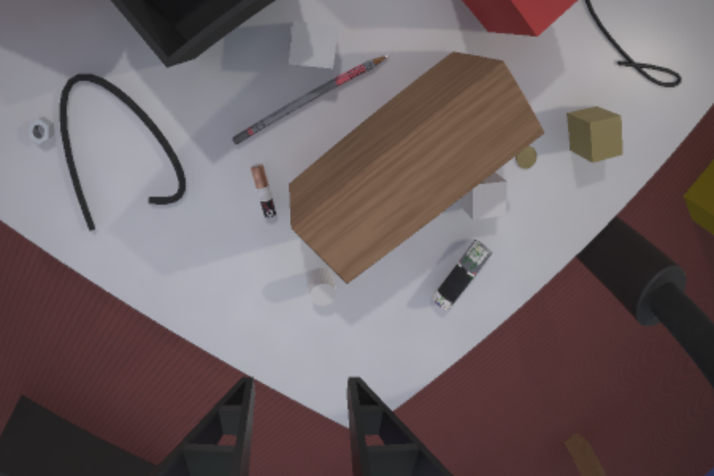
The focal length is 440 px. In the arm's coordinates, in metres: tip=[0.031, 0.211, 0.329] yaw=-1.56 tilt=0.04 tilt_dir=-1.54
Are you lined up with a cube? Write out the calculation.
Cube: at (313, 45)
Spot straight below the gripper: (288, 153)
Error right in the image ≈ 0.018 m
Error up in the image ≈ 0.086 m
Image right, in the arm's axes = (cos(yaw), sin(yaw)) = (cos(-1.56), sin(-1.56)) = (0.011, -1.000)
Image up, in the arm's axes = (-sin(yaw), cos(yaw)) = (1.000, 0.011)
Move = error right × image right + error up × image up = 0.018 × (0.011, -1.000) + 0.086 × (1.000, 0.011) = (0.086, -0.017) m
Target = tip + move = (0.031, 0.211) + (0.086, -0.017) = (0.117, 0.194) m
Distance to move = √(0.086² + (-0.017)²) = 0.088 m
Lined up (within 0.02 m)? 0.088 ≥ 0.02, so no
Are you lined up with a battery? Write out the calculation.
Battery: at (264, 191)
Spot straight below the gripper: (288, 153)
Error right in the image ≈ -0.020 m
Error up in the image ≈ -0.029 m
Image right, in the arm's axes = (cos(yaw), sin(yaw)) = (cos(-1.56), sin(-1.56)) = (0.011, -1.000)
Image up, in the arm's axes = (-sin(yaw), cos(yaw)) = (1.000, 0.011)
Move = error right × image right + error up × image up = -0.020 × (0.011, -1.000) + (-0.029) × (1.000, 0.011) = (-0.029, 0.020) m
Target = tip + move = (0.031, 0.211) + (-0.029, 0.020) = (0.002, 0.231) m
Distance to move = √((-0.029)² + 0.020²) = 0.035 m
Lined up (within 0.02 m)? 0.035 ≥ 0.02, so no
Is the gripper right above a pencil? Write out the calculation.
Pencil: at (307, 99)
Spot straight below the gripper: (288, 153)
Error right in the image ≈ 0.014 m
Error up in the image ≈ 0.044 m
Image right, in the arm's axes = (cos(yaw), sin(yaw)) = (cos(-1.56), sin(-1.56)) = (0.011, -1.000)
Image up, in the arm's axes = (-sin(yaw), cos(yaw)) = (1.000, 0.011)
Move = error right × image right + error up × image up = 0.014 × (0.011, -1.000) + 0.044 × (1.000, 0.011) = (0.044, -0.014) m
Target = tip + move = (0.031, 0.211) + (0.044, -0.014) = (0.075, 0.197) m
Distance to move = √(0.044² + (-0.014)²) = 0.046 m
Lined up (within 0.02 m)? 0.046 ≥ 0.02, so no
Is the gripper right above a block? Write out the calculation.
Block: at (411, 161)
Spot straight below the gripper: (288, 153)
Error right in the image ≈ 0.073 m
Error up in the image ≈ 0.019 m
Image right, in the arm's axes = (cos(yaw), sin(yaw)) = (cos(-1.56), sin(-1.56)) = (0.011, -1.000)
Image up, in the arm's axes = (-sin(yaw), cos(yaw)) = (1.000, 0.011)
Move = error right × image right + error up × image up = 0.073 × (0.011, -1.000) + 0.019 × (1.000, 0.011) = (0.020, -0.073) m
Target = tip + move = (0.031, 0.211) + (0.020, -0.073) = (0.051, 0.138) m
Distance to move = √(0.020² + (-0.073)²) = 0.076 m
Lined up (within 0.02 m)? 0.076 ≥ 0.02, so no
